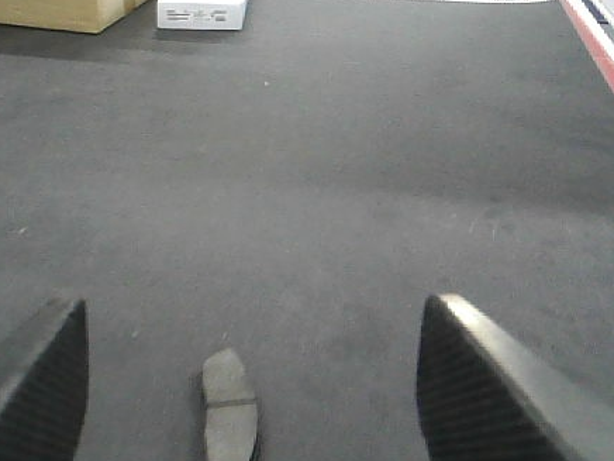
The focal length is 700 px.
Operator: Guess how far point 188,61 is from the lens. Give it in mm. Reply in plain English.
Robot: The distance between the lens and point 188,61 is 990 mm.
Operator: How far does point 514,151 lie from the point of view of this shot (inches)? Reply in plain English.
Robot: In camera coordinates, point 514,151 has a depth of 31.2 in.
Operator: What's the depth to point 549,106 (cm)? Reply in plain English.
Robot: The camera is separated from point 549,106 by 89.9 cm.
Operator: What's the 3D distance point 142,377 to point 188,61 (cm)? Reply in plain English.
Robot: Straight-line distance, point 142,377 to point 188,61: 61.7 cm.
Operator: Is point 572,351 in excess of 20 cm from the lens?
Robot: yes
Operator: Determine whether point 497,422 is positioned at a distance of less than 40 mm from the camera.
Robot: no
